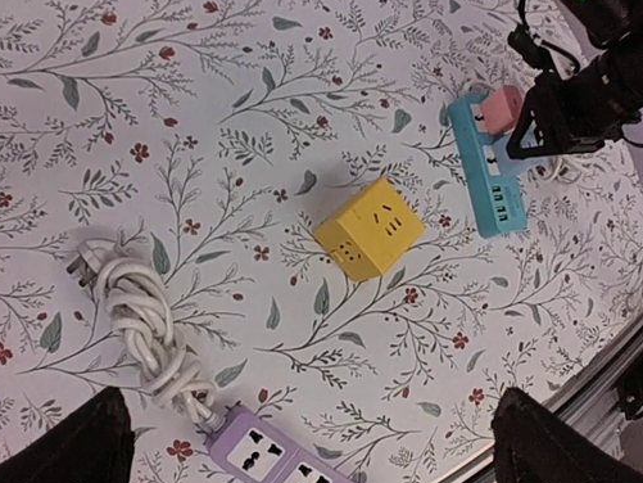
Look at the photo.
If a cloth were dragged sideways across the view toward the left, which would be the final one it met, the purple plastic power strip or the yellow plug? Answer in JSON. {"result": "the purple plastic power strip"}
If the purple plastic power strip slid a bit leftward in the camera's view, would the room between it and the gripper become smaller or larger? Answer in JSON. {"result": "larger"}
